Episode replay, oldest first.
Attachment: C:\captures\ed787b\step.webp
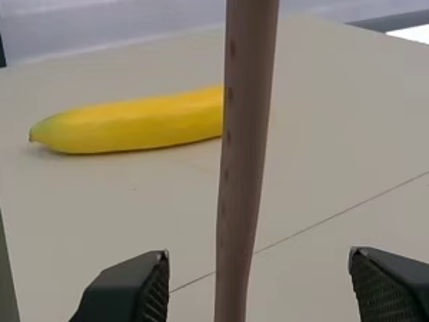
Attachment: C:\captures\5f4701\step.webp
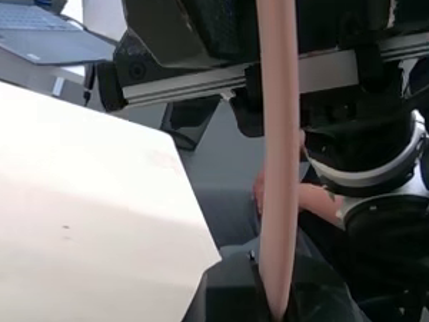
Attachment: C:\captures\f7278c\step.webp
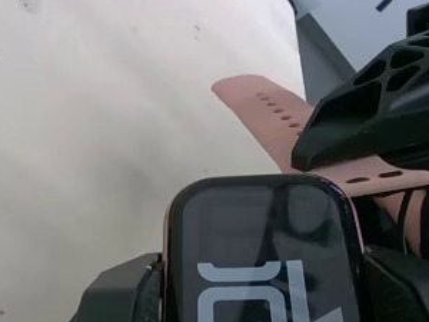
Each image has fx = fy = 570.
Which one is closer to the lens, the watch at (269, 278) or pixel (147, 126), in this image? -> watch at (269, 278)
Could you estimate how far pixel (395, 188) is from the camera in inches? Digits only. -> 4.9
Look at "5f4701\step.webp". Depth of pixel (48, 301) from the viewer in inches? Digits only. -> 12.2
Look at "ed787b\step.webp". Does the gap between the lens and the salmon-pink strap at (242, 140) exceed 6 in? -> No.
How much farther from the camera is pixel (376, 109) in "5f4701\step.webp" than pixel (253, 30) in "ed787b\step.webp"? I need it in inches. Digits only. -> 4.9
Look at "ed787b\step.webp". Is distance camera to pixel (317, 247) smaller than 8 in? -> No.
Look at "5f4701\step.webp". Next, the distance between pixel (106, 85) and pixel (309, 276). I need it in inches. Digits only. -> 4.1
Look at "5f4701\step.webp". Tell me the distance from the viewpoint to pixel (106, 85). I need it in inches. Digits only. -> 6.4
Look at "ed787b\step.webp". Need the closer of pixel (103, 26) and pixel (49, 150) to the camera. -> pixel (49, 150)
